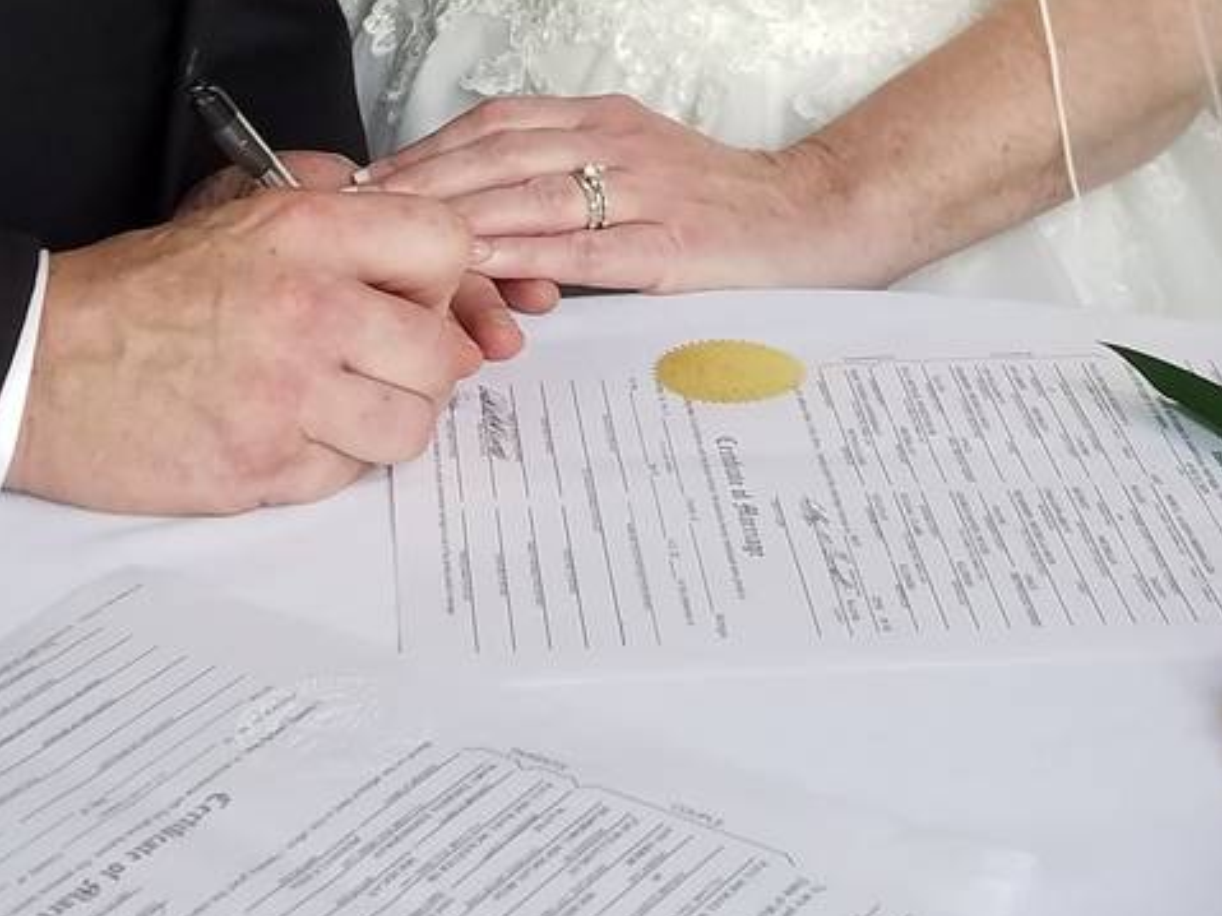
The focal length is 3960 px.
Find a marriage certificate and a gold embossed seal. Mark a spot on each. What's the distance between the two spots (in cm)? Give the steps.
Marriage certificate: at (838, 506), depth ≈ 115.2 cm
Gold embossed seal: at (728, 371), depth ≈ 123.8 cm
Gap across the image ≈ 5.1 cm
Depth gap = 123.8 − 115.2 = 8.6 cm
Straight-line distance = √(gap across the image² + depth gap²) = √(5.1² + 8.6²) = 10.0 cm
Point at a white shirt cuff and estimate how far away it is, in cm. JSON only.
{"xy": [3, 419], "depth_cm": 115.6}
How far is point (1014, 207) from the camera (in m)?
1.507
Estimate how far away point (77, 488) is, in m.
1.156
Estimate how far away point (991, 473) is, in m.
1.172
